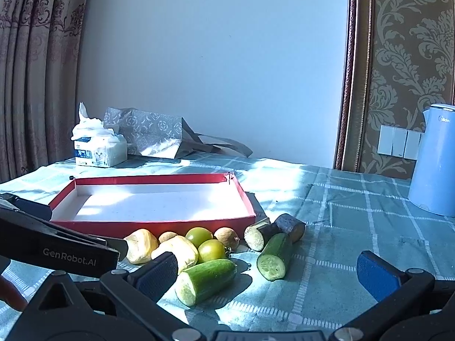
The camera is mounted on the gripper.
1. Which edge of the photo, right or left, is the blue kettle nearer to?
right
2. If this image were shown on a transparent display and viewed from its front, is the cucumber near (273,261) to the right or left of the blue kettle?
left
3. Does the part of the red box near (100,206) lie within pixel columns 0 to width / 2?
yes
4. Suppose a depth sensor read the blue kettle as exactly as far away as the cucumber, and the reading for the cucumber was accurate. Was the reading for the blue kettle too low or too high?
too low
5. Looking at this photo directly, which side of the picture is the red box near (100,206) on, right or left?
left
